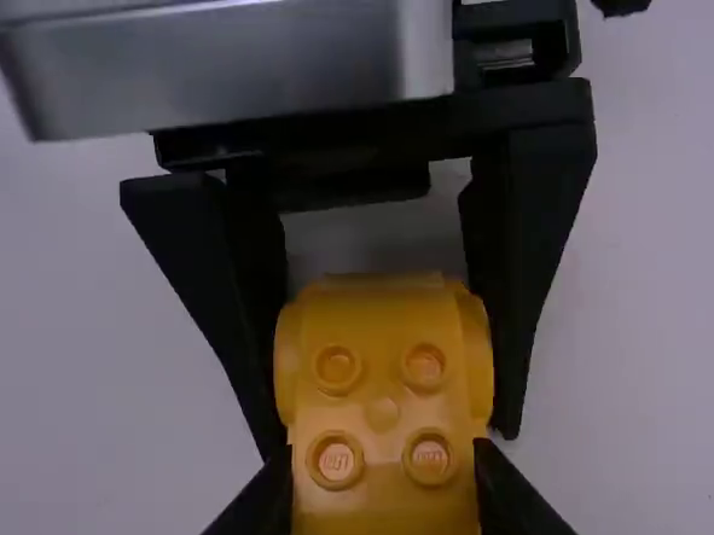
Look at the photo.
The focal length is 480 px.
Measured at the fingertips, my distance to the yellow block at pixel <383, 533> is 16 mm.
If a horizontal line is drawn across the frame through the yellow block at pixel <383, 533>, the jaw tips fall above it.
